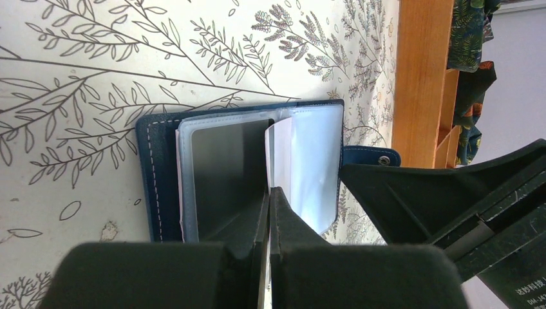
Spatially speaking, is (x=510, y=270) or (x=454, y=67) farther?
(x=454, y=67)

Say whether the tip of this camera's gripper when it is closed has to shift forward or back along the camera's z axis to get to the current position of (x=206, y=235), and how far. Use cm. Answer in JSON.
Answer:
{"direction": "back", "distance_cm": 2.0}

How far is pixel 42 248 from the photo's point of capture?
0.285 feet

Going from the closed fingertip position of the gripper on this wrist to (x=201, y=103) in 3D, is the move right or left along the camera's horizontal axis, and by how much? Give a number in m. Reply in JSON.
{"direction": "left", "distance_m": 0.030}

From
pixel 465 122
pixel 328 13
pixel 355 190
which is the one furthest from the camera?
pixel 465 122

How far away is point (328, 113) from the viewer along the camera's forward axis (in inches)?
7.61

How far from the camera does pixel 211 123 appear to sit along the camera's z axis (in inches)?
4.76

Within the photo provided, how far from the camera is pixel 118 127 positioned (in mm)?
98

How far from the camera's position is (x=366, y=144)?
10.92 inches

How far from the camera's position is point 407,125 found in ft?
1.040

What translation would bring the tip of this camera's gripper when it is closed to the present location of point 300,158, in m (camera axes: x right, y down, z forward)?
(0.019, -0.018, 0.031)

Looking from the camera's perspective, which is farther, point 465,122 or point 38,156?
point 465,122

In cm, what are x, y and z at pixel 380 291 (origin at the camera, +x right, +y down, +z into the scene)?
(1.2, 1.5, 3.0)

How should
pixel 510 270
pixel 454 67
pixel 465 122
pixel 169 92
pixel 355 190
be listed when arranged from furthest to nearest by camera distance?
pixel 465 122 > pixel 454 67 > pixel 355 190 > pixel 510 270 > pixel 169 92

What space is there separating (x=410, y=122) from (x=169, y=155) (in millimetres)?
286

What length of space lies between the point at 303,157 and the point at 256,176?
4.4 cm

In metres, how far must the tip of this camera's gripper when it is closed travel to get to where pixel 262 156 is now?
0.020

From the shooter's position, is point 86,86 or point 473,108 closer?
point 86,86

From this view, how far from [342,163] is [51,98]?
18.8 cm

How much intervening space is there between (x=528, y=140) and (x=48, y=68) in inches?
26.60

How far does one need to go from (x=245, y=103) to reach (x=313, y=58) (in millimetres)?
68

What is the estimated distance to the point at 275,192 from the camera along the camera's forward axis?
13.2 cm

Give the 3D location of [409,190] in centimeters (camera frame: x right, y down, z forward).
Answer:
(9.1, 2.2, 18.5)

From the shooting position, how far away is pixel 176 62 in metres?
0.111

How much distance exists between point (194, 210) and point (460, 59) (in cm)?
30.2

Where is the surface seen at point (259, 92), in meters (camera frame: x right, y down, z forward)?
(-0.008, -0.035, 0.150)

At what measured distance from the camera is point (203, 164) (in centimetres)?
12.1
